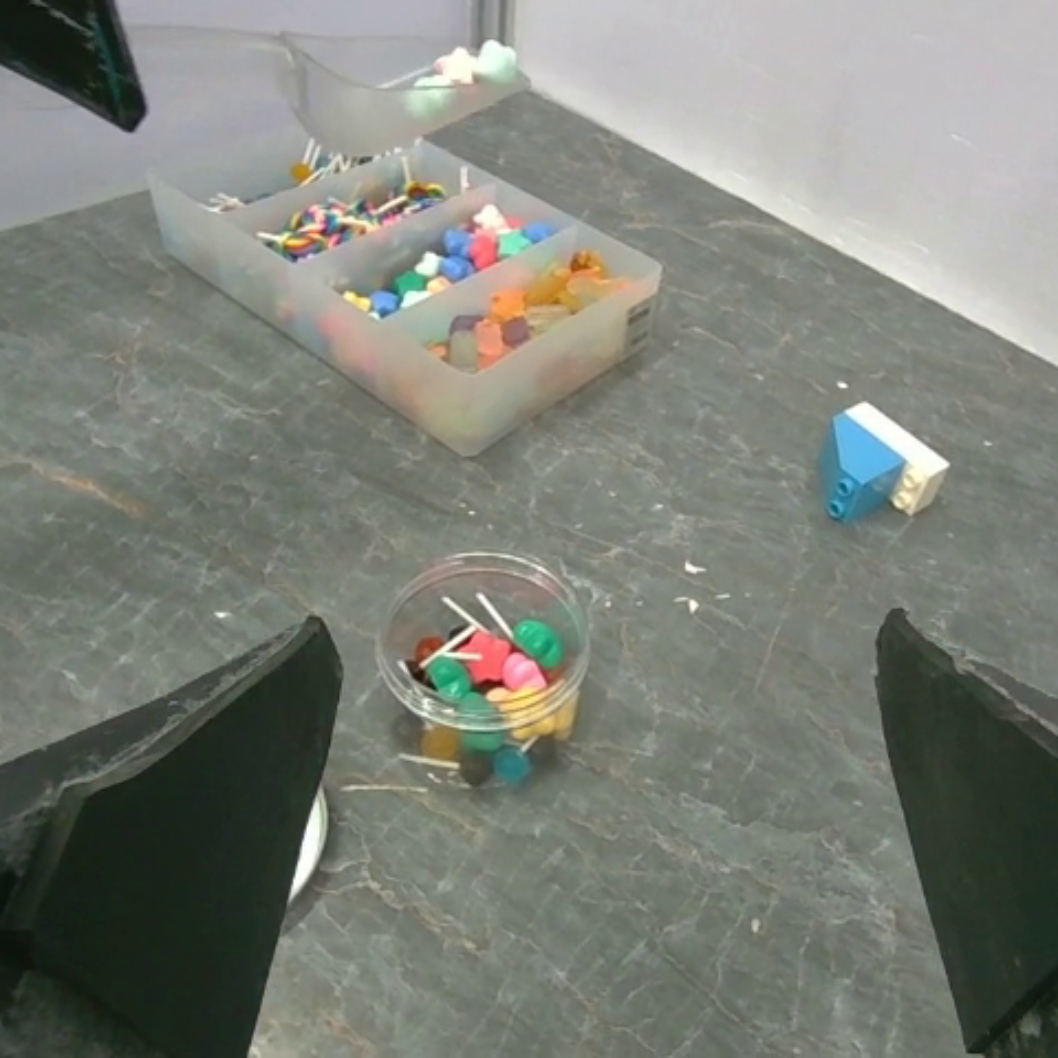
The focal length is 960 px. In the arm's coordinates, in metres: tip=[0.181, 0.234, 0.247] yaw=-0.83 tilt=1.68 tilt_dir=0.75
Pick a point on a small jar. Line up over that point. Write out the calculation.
Small jar: pixel (479, 644)
Spot straight below the gripper: below the picture
Error right in the picture ≈ -0.033 m
Error up in the picture ≈ 0.164 m
Picture right, in the arm's axes = (cos(yaw), sin(yaw)) = (cos(-0.83), sin(-0.83)) = (0.675, -0.738)
Picture up, in the arm's axes = (-sin(yaw), cos(yaw)) = (0.738, 0.675)
Move = error right × picture right + error up × picture up = -0.033 × (0.675, -0.738) + 0.164 × (0.738, 0.675) = (0.099, 0.135) m
Target = tip + move = (0.181, 0.234) + (0.099, 0.135) = (0.280, 0.369) m
Length of the move = √(0.099² + 0.135²) = 0.167 m
Lined up before the move (within 0.02 m)? 0.167 ≥ 0.02, so no
